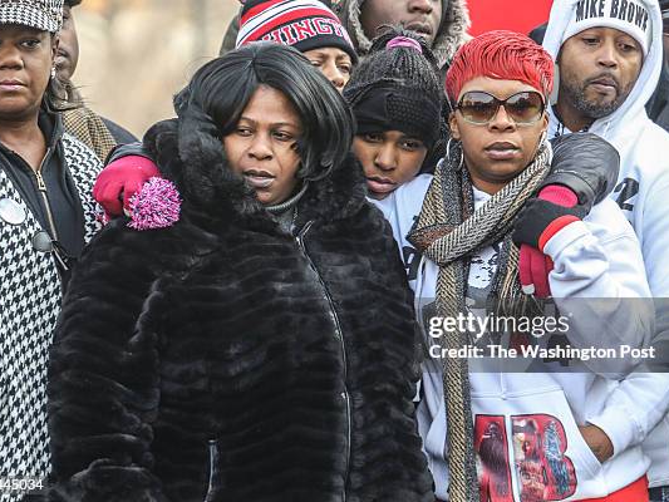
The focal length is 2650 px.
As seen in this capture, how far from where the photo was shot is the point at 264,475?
6149mm

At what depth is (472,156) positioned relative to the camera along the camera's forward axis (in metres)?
7.09

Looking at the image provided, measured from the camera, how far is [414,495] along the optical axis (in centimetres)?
657

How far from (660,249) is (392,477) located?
1206 millimetres

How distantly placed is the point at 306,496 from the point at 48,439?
0.82 m

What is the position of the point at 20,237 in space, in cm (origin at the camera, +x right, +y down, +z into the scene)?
(-78, -3, 656)

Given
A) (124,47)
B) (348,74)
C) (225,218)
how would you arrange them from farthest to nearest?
(124,47) > (348,74) > (225,218)

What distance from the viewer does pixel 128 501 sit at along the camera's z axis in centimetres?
582

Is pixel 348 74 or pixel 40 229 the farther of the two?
pixel 348 74

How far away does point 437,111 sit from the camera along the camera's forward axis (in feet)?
25.2

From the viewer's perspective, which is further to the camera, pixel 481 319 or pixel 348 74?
pixel 348 74

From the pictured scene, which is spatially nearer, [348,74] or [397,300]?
[397,300]

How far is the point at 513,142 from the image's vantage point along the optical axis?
696cm

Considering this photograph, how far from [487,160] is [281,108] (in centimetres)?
74

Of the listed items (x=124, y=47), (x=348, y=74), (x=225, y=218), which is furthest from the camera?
(x=124, y=47)

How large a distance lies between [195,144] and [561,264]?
3.09ft

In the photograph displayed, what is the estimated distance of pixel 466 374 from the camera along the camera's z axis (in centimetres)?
684

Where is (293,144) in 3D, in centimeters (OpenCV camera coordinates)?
(-10, -27, 662)

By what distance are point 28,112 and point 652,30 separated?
7.16ft

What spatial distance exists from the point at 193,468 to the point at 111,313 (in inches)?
16.8

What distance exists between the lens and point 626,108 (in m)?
7.98

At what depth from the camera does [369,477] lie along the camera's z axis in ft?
21.3

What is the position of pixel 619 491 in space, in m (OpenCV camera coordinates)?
(0.73, 0.62, 6.81)
